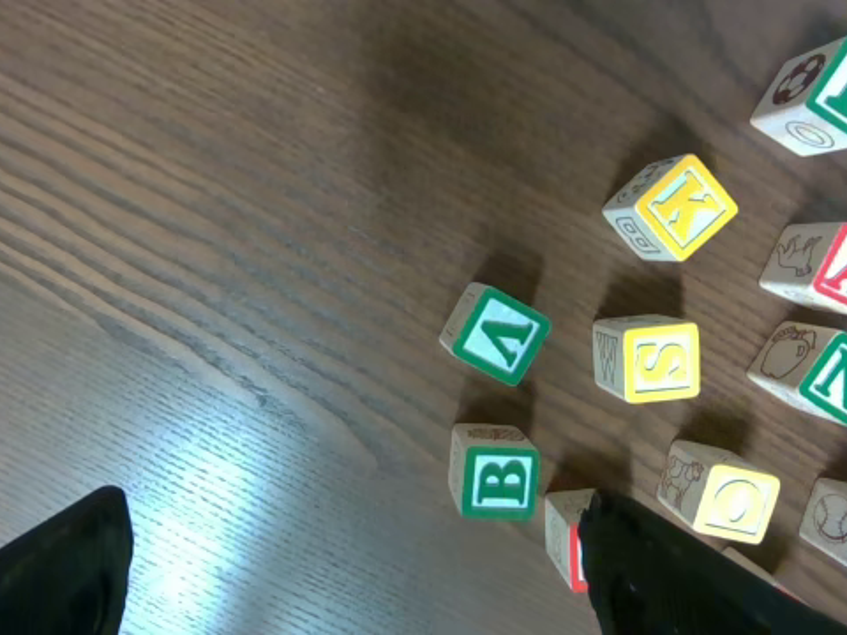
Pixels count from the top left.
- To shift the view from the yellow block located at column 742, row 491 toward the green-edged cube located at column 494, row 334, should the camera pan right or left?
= left
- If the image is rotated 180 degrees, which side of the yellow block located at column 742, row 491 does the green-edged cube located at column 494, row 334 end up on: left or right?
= right
